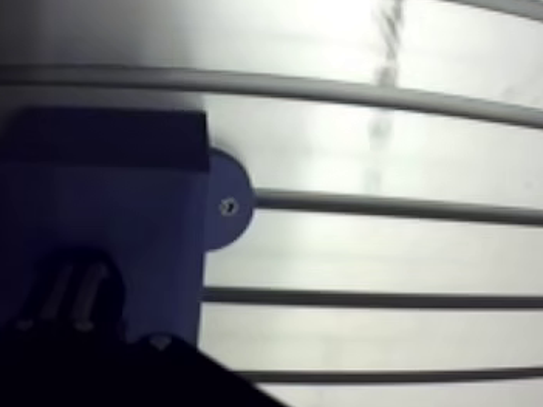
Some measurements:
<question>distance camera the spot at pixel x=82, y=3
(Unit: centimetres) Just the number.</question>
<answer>21.5</answer>
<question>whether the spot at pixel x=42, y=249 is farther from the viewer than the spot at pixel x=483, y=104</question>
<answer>no</answer>
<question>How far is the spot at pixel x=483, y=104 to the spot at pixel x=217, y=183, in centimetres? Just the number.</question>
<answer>12.7</answer>
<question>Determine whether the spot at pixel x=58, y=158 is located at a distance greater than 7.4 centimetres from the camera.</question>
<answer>yes</answer>
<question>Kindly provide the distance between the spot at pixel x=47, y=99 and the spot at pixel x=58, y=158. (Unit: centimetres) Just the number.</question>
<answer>6.7</answer>
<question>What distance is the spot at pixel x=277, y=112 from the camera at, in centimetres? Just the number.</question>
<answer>24.4</answer>
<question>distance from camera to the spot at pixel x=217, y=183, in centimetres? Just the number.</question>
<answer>24.1</answer>
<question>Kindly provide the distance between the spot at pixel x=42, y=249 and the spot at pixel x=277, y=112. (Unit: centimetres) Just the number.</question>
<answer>11.3</answer>
